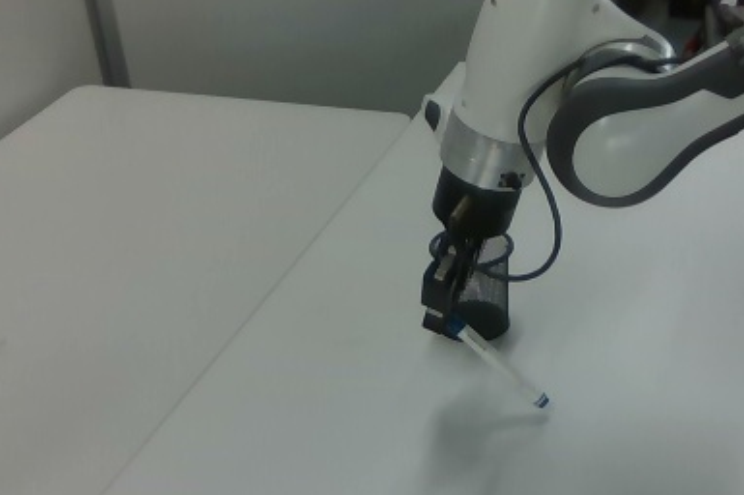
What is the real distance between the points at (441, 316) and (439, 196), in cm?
13.0
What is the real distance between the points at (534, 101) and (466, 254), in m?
0.17
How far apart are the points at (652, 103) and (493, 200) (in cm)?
19.8
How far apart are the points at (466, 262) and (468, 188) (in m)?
0.07
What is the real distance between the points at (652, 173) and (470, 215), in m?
0.20
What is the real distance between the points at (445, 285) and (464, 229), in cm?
5.2
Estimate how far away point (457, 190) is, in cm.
101.8
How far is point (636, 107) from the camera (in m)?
0.85
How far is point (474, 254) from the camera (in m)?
1.07
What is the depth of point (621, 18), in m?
0.93
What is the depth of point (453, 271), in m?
1.07
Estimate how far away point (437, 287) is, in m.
1.05
